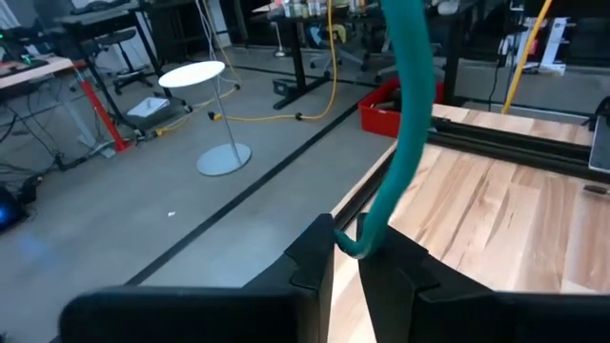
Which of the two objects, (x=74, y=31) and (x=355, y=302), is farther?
(x=74, y=31)

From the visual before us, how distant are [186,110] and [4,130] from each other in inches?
52.40

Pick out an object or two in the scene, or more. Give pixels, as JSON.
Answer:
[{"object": "thin teal-green cord", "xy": [408, 113]}]

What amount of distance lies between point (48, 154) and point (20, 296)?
4.771 feet

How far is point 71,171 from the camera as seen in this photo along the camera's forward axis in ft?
7.93

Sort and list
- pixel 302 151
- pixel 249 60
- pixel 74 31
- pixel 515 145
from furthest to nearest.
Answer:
pixel 249 60 > pixel 74 31 > pixel 302 151 > pixel 515 145

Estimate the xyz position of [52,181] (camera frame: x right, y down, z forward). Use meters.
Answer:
(-1.944, 0.053, 2.323)

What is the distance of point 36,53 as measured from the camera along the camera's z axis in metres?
2.42

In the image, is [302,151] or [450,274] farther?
[302,151]

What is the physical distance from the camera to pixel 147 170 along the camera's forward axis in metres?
2.28

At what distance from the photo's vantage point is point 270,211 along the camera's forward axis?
5.690 feet

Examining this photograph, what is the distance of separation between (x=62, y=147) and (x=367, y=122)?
2563 millimetres

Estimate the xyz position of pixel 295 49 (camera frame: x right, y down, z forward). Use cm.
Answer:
(-10.9, -114.8, 281.2)

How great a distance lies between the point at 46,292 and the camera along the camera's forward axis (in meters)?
1.49

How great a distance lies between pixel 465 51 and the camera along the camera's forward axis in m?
3.27

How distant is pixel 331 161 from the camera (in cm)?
203.7

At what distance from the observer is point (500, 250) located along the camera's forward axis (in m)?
0.42

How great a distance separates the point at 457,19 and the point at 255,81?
2.35 meters
